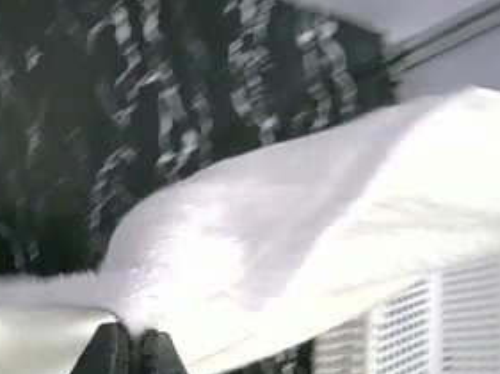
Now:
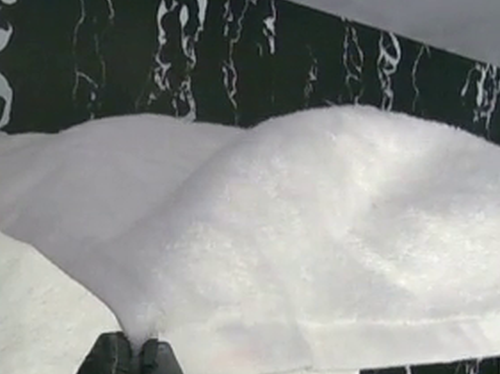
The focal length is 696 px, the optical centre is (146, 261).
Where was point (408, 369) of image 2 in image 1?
hidden
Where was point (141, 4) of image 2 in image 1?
out of view
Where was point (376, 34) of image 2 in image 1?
out of view
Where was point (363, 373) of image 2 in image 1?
hidden
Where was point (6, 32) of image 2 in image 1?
out of view
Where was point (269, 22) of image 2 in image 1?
out of view
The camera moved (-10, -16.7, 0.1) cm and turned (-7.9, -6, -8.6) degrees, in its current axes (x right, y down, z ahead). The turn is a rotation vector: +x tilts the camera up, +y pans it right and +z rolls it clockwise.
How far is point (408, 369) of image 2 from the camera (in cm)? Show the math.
Same point in image 1: hidden, so can't triangulate
Depth by eye ≈ 59.5 cm
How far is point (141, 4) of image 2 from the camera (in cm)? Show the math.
Same point in image 1: out of view, so can't triangulate
Depth by eye ≈ 46.5 cm
